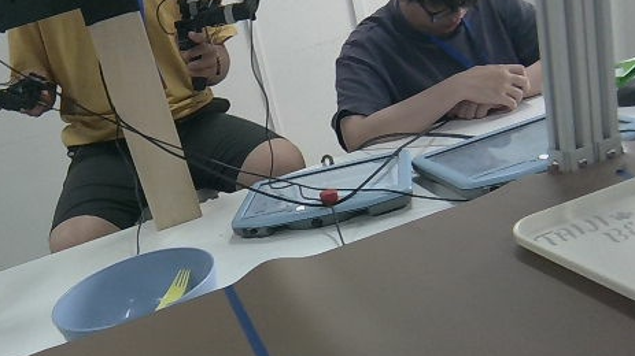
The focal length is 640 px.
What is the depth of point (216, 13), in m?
1.24
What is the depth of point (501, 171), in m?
0.92
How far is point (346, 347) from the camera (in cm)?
48.2
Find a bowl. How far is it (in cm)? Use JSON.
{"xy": [125, 289], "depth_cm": 80.6}
